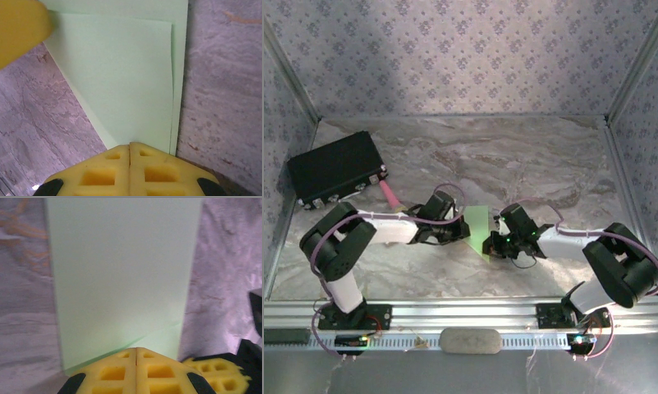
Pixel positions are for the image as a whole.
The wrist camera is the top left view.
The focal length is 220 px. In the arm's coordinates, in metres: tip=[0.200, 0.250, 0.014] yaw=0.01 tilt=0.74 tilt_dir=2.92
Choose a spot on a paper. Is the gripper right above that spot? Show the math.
Paper: pixel (116, 67)
Going straight down, the gripper lands at: (133, 152)
Offset right in the image ≈ -0.007 m
Offset up in the image ≈ 0.038 m
Image right, in the arm's axes = (cos(yaw), sin(yaw)) = (cos(0.01), sin(0.01)) = (1.000, 0.010)
Image up, in the arm's axes = (-sin(yaw), cos(yaw)) = (-0.010, 1.000)
Move = offset right × image right + offset up × image up = -0.007 × (1.000, 0.010) + 0.038 × (-0.010, 1.000) = (-0.007, 0.038) m
New position = tip + move = (0.200, 0.250) + (-0.007, 0.038) = (0.193, 0.288) m
Distance to move = √((-0.007)² + 0.038²) = 0.039 m
Lined up (within 0.02 m)? 0.039 ≥ 0.02, so no
